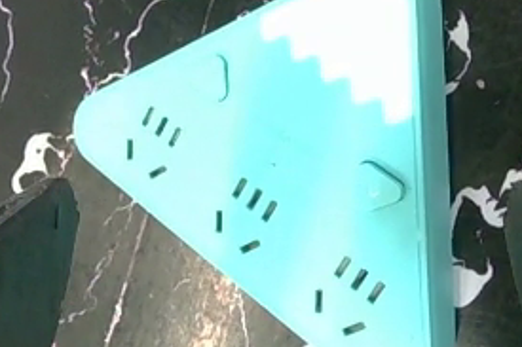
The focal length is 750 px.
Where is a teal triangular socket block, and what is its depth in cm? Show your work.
Pixel: (283, 141)
Edges: (228, 276), (442, 16)
Size in the image = √((442 - 228)² + (276 - 16)²) = 337 px
Real size ≈ 10.8 cm
Distance from the camera = focal length × real size / size in the image = 750 × 10.8 / 337 = 24.0 cm
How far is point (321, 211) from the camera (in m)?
0.230
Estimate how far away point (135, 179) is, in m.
0.258
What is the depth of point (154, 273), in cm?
28.5
